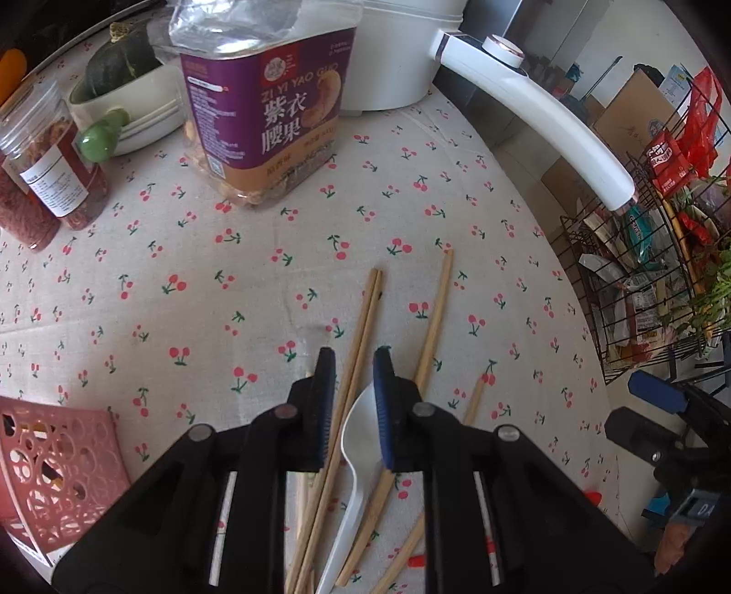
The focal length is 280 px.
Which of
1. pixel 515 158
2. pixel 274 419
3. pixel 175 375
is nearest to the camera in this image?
pixel 274 419

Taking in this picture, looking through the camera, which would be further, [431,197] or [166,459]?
[431,197]

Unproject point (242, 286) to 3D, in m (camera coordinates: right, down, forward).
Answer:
(-0.066, 0.000, 0.159)

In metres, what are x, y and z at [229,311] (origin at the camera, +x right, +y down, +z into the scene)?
(-0.072, 0.014, 0.152)

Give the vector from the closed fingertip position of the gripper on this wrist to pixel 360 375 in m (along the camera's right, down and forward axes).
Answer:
(0.004, 0.015, 0.022)

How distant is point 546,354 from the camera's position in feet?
0.576

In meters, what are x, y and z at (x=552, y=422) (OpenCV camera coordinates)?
(0.152, 0.104, 0.155)

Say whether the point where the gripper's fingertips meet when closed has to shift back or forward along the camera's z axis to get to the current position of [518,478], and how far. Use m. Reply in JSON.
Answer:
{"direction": "back", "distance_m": 0.083}

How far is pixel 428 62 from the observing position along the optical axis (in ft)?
0.586

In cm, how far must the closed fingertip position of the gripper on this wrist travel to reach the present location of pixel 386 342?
3.7

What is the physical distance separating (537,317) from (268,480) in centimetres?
21.4

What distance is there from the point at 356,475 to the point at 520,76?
28.9 centimetres

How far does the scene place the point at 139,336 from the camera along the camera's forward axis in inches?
5.27

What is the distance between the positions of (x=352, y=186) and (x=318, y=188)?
26mm

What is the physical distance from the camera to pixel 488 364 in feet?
0.547

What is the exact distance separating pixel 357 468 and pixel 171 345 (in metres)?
0.126

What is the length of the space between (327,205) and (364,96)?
0.110m

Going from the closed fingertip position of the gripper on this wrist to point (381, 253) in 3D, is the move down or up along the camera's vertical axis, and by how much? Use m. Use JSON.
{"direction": "up", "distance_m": 0.057}

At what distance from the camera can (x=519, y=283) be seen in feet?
0.640

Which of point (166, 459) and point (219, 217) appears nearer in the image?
point (166, 459)

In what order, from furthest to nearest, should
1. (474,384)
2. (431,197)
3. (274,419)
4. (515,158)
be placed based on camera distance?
1. (515,158)
2. (431,197)
3. (474,384)
4. (274,419)

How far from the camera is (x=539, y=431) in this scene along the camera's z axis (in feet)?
0.498

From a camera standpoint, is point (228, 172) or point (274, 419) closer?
point (274, 419)

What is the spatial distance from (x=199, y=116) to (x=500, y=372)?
23.8cm

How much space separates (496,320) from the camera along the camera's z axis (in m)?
0.179

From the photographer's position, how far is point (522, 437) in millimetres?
61

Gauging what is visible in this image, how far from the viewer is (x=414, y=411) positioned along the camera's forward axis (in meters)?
0.077
